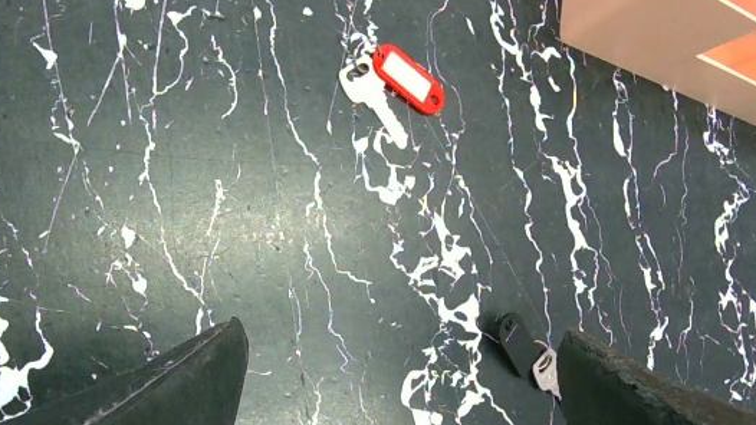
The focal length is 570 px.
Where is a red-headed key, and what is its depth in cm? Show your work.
Position in the image: (394, 66)
Opposite edges: (375, 51), (442, 106)
Size in the image = sqrt((442 - 375)^2 + (106 - 51)^2) = 87 px
Real size ≈ 4.8 cm
Distance from the camera = focal length * real size / size in the image = 570 * 4.8 / 87 = 31.4 cm
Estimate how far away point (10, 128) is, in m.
0.232
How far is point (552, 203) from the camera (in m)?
0.361
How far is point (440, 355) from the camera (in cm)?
31.9
